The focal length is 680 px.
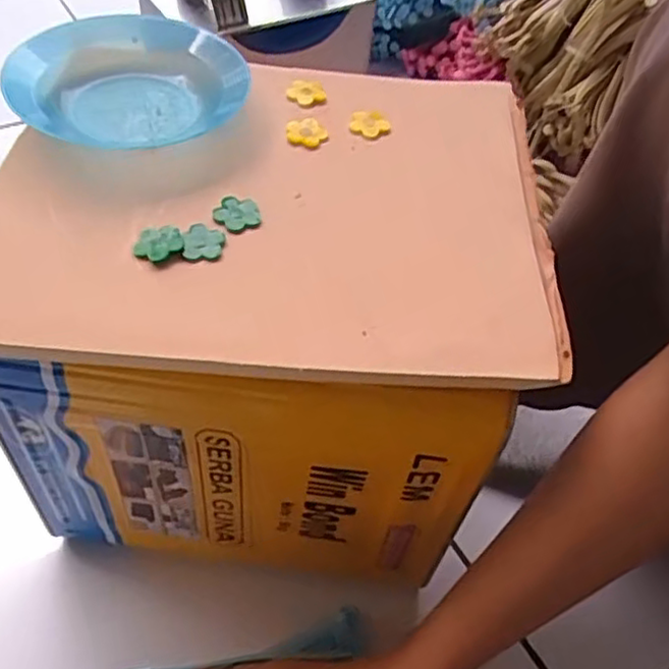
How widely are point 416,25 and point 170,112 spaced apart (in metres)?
0.551

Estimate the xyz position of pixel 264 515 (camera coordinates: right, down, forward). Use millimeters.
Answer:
(-42, 107, 401)

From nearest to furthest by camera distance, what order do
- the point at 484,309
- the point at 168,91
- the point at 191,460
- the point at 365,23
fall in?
the point at 484,309, the point at 191,460, the point at 168,91, the point at 365,23

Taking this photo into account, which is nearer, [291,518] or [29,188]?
[29,188]

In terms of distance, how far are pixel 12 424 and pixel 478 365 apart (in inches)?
9.29

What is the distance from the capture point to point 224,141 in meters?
0.358

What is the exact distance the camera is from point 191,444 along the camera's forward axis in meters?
0.346

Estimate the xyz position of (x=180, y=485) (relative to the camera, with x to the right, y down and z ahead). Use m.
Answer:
(-0.087, 0.085, 0.383)

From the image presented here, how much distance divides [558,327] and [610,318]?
0.131ft

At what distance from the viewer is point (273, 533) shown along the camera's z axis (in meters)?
0.417

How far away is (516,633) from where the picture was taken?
1.103ft

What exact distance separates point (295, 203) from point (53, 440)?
0.584ft

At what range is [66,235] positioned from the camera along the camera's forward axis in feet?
1.052

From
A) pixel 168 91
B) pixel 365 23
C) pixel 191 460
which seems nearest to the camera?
pixel 191 460

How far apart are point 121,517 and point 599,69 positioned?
0.631 meters

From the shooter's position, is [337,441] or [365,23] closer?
[337,441]

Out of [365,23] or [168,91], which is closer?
[168,91]

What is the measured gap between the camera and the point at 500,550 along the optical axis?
0.346 meters

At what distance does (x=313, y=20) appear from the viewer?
1.655 feet

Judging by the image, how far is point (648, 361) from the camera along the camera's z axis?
331 mm

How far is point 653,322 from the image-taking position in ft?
1.072

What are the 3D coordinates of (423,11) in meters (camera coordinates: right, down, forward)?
(0.105, -0.384, 0.822)
